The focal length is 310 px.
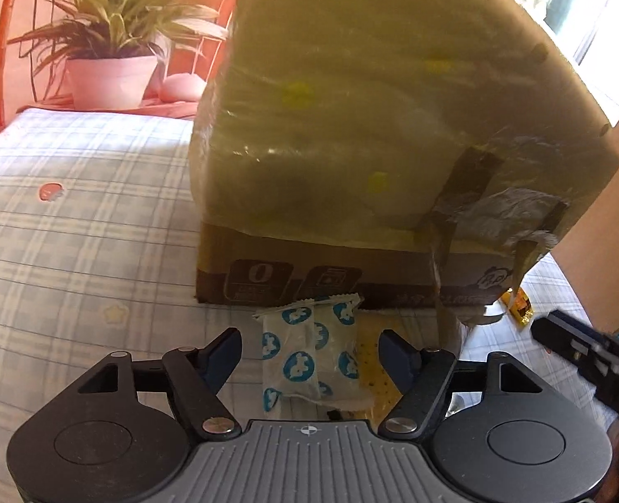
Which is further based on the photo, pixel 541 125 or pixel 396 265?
pixel 396 265

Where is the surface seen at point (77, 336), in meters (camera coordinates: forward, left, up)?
(0.144, 0.142, -0.051)

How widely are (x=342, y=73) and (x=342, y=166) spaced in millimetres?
39

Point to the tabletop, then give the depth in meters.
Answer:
[88,213], 0.203 meters

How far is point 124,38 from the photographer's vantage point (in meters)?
0.286

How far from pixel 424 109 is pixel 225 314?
16.4cm

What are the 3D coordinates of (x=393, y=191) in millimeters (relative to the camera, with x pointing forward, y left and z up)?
(134, -38, 27)

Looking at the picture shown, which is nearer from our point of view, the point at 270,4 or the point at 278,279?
the point at 270,4

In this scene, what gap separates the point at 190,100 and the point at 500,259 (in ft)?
1.524

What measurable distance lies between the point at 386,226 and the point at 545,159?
0.335 feet

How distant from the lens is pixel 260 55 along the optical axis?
3.26 inches

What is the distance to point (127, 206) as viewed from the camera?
0.728ft

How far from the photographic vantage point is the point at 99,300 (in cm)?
16.5

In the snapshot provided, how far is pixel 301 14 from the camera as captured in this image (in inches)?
2.88

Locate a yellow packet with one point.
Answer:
(373, 366)

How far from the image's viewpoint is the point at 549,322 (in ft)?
0.465

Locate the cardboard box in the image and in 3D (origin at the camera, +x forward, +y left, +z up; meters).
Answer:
[381,147], at (0.116, -0.029, 0.041)

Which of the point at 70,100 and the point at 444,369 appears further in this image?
the point at 70,100

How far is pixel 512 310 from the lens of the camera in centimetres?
29.8

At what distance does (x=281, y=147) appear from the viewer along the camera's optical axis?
0.110 m
